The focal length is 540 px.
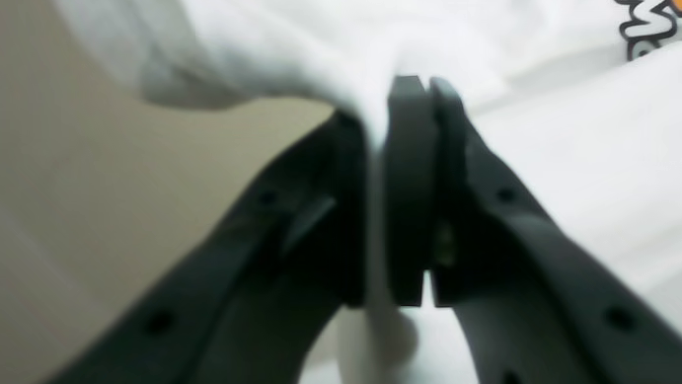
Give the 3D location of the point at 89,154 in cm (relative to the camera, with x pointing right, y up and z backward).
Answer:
(-8.9, 1.4, -20.2)

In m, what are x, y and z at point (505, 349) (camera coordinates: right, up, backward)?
(0.025, -0.024, -0.082)

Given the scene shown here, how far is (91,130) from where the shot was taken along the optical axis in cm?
20.1

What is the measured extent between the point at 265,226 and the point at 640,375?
51 mm

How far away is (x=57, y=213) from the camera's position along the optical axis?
0.20m

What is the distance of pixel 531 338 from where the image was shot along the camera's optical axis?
73 millimetres

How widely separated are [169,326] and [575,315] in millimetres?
48

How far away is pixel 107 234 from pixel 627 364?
18.8cm

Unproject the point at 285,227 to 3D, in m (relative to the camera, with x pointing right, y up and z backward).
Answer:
(-0.008, -0.005, -0.083)

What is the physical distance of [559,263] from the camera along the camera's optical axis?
71 millimetres

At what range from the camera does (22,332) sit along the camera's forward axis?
0.20 metres

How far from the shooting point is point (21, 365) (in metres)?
0.20

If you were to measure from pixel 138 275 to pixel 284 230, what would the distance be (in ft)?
0.47

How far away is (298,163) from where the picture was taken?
9.6 centimetres

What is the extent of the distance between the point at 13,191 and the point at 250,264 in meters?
0.16

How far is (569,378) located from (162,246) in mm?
174

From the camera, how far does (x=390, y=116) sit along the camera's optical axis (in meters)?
0.10

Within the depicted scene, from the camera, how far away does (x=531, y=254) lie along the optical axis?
0.07 meters
